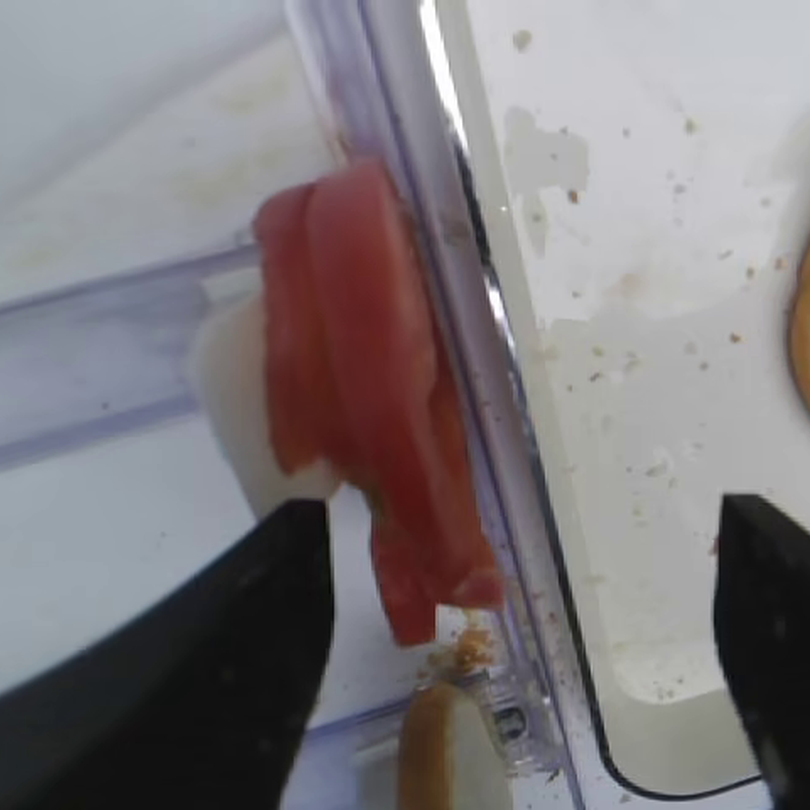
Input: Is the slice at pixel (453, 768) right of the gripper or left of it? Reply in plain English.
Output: My answer: left.
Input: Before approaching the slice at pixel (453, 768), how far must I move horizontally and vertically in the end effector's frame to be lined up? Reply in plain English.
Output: Go 1.5 centimetres left and 7.5 centimetres down.
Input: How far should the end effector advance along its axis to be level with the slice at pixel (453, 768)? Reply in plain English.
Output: 3.2 centimetres or so.
